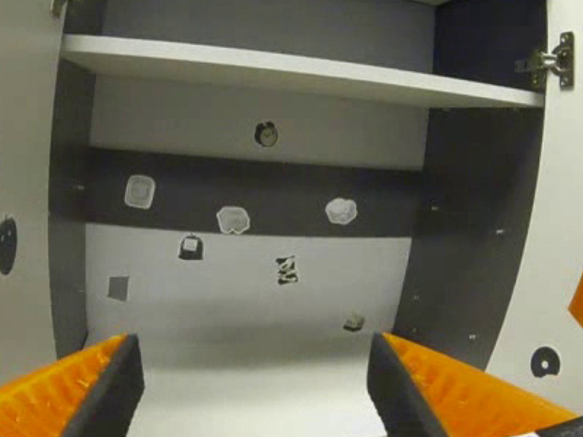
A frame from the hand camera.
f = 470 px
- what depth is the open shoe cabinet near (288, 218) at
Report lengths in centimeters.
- The open shoe cabinet near (288, 218) sits 66.4 centimetres from the camera.
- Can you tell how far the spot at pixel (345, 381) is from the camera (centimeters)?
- Along the camera's viewing axis, the spot at pixel (345, 381) is 63.9 centimetres out.
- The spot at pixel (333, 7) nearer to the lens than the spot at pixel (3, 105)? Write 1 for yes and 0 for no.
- 0
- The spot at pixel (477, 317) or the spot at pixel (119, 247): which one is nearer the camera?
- Between the spot at pixel (119, 247) and the spot at pixel (477, 317), the nearer to the camera turns out to be the spot at pixel (477, 317).
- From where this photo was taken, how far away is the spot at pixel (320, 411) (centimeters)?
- In this image, the depth of the spot at pixel (320, 411) is roughly 56.6 centimetres.
